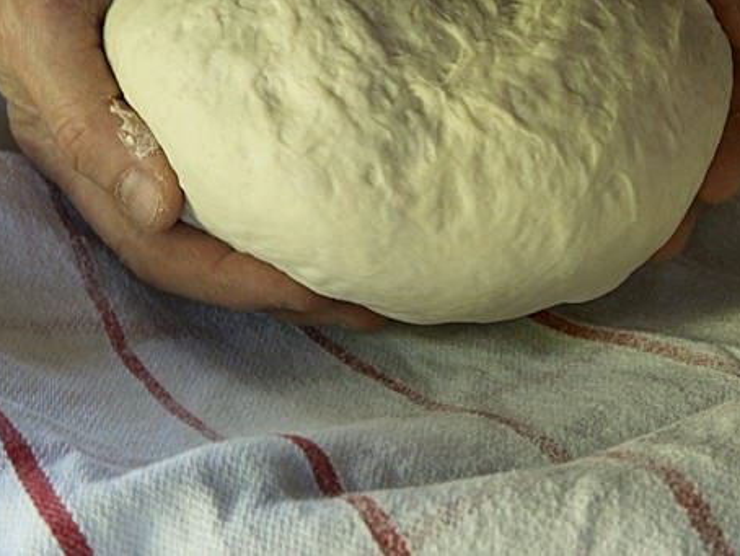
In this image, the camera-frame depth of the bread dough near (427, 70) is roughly 26 in.
